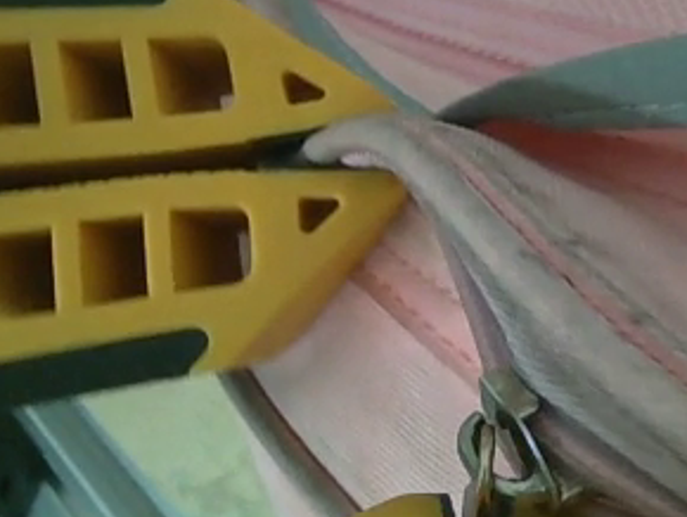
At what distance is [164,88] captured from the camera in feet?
0.423

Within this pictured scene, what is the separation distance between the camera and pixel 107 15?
12.6cm

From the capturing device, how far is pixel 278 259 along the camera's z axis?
0.417 feet

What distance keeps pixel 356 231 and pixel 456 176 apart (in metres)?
0.021

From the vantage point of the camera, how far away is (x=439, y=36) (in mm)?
160

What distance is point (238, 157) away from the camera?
5.17 inches

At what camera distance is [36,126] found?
12.2cm

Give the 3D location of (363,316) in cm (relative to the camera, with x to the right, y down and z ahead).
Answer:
(0.3, 0.9, 14.5)

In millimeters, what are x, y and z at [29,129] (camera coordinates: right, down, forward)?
(-39, -16, 122)

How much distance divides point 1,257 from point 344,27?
0.082m

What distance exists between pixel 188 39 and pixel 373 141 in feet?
0.096

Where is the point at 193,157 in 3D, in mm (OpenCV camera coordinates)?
(-20, -14, 129)

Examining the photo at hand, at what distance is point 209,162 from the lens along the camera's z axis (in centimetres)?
13.1

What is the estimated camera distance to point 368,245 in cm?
14.0

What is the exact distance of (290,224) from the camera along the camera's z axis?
0.128 m

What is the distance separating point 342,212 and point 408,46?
49 mm

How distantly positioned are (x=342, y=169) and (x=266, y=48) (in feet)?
0.065

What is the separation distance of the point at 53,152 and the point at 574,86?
7.1 centimetres
